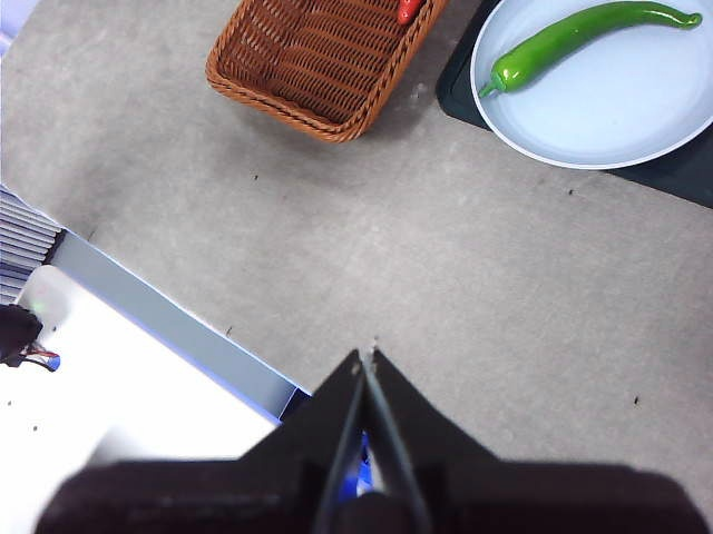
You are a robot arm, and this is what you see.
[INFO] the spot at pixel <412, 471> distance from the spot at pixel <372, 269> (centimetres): 37
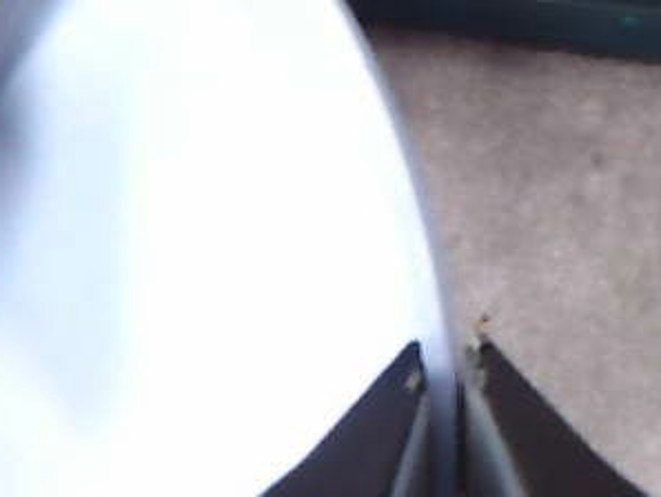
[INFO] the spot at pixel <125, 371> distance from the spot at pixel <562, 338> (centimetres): 11
